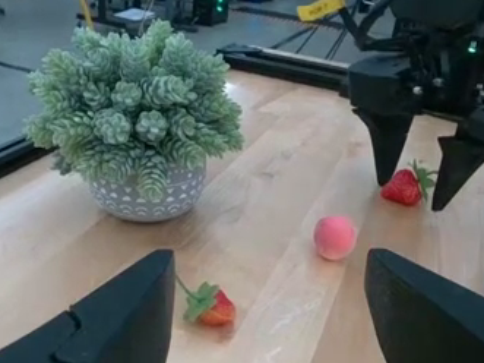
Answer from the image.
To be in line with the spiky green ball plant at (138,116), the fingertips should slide 72 mm to the left.
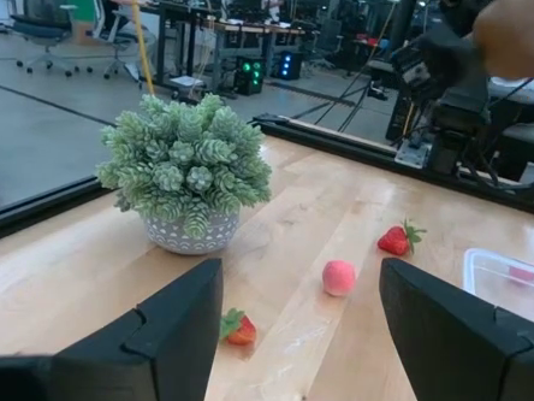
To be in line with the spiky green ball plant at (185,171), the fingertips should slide 79 mm to the left.
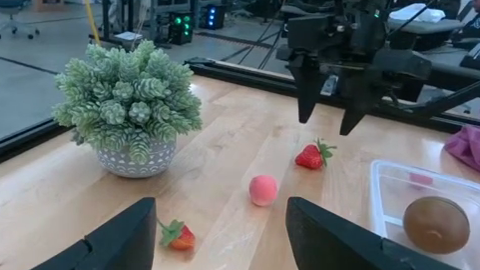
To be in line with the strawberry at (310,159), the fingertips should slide 142 mm to the right.
